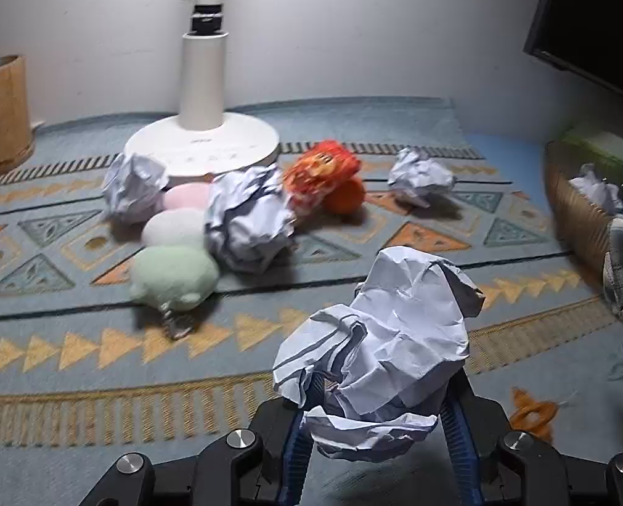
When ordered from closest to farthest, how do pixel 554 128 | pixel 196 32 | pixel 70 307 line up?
pixel 70 307 < pixel 196 32 < pixel 554 128

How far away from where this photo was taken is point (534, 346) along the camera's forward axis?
8.34 inches

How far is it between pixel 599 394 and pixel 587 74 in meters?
0.44

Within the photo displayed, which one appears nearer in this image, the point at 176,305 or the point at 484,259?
the point at 176,305

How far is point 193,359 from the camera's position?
0.615 ft

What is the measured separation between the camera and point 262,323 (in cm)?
21.1

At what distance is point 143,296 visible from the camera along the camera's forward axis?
19.2 centimetres

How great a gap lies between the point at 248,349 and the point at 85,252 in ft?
0.49

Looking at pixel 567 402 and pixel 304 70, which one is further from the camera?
pixel 304 70

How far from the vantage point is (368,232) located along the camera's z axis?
29.0 centimetres

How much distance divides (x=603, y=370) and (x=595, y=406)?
0.04m

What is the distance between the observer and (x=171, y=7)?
1.122 feet

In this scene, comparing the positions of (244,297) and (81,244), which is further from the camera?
(81,244)

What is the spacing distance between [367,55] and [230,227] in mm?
335

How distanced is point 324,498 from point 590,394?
17.9cm

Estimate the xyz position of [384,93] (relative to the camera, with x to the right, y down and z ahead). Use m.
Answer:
(0.091, -0.214, 0.469)

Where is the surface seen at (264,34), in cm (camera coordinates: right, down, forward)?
(-6.5, -25.4, 39.0)

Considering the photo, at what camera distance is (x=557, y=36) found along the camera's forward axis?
1.109ft

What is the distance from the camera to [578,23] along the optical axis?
325 millimetres

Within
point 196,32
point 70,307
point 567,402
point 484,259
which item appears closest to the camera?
point 567,402

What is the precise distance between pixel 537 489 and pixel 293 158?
0.36m

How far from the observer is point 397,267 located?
10.4 cm

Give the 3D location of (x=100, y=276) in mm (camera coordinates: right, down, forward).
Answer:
(-142, 14, 225)
